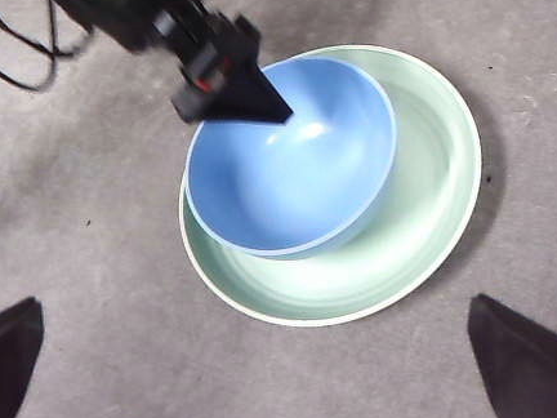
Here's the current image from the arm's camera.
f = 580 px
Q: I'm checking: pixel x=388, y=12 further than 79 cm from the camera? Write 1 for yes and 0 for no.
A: 0
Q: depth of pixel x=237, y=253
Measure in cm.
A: 39.8 cm.
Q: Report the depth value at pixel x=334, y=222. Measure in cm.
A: 37.2 cm.
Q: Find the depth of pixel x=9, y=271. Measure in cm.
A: 47.3 cm.
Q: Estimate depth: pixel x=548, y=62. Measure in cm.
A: 37.3 cm.
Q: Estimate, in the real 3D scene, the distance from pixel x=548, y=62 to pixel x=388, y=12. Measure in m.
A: 0.123 m.
